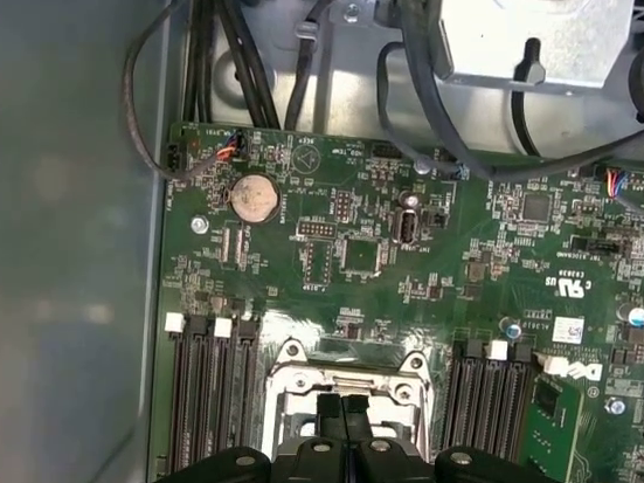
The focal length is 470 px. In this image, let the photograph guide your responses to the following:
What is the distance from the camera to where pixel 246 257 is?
20.6cm

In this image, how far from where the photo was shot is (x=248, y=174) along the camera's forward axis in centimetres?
19.6

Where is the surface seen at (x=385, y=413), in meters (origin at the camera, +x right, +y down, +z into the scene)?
(0.028, 0.076, 0.206)

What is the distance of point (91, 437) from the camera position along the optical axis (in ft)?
0.53

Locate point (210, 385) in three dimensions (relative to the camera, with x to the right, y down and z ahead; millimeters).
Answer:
(-50, 65, 211)

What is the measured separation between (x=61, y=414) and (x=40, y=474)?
0.64 inches

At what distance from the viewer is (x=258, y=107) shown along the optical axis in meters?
0.21

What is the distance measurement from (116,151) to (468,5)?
0.392ft

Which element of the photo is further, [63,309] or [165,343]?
[165,343]

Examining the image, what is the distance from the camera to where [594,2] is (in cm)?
11.5

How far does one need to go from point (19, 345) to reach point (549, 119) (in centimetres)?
22.0

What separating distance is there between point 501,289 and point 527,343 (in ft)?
0.09

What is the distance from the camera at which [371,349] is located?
21.0cm

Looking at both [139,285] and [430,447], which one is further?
[430,447]

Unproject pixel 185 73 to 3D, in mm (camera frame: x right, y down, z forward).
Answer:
(-63, -77, 210)

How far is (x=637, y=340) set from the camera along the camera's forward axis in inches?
8.03

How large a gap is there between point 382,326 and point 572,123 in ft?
0.42

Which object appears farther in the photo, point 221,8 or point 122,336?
point 221,8

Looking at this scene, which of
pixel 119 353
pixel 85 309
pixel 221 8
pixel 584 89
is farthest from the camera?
pixel 221 8

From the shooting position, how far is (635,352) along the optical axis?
0.21m

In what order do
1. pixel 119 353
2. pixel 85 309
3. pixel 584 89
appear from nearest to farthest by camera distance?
pixel 584 89 → pixel 85 309 → pixel 119 353

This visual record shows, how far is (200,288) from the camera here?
208 mm

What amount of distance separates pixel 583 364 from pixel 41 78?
0.23 meters
